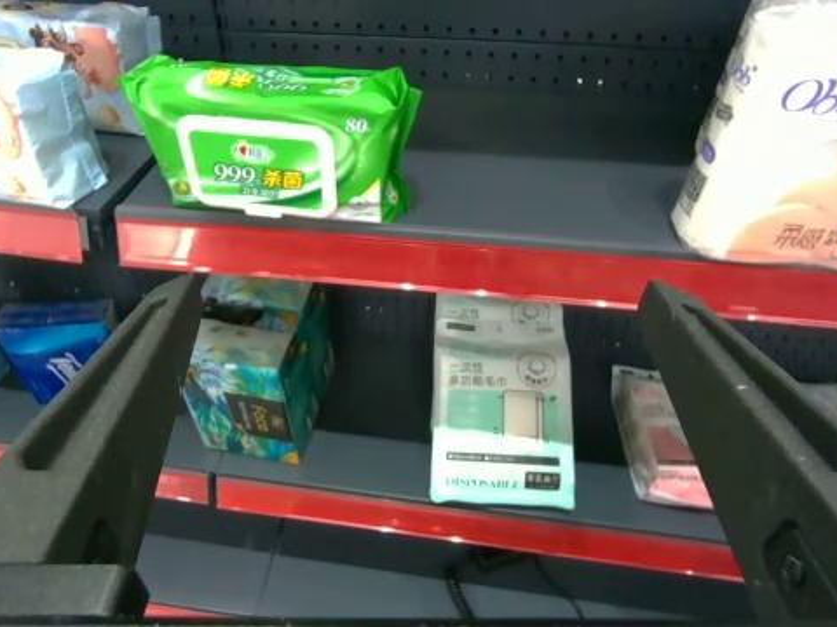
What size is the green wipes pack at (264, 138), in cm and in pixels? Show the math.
True size ≈ 18.1 cm
Edge pixels: (148, 132), (404, 146)
Size in the image = sqrt((404 - 148)^2 + (146 - 132)^2) = 256 px
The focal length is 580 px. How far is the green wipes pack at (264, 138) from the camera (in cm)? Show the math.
Depth = focal length * true size / size in the image = 580 * 18.1 / 256 = 41.0 cm
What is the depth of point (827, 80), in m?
0.328
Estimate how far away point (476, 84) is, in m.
0.637
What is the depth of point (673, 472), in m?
0.693
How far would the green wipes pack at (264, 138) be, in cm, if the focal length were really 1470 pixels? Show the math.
Depth = focal length * true size / size in the image = 1470 * 18.1 / 256 = 103.9 cm
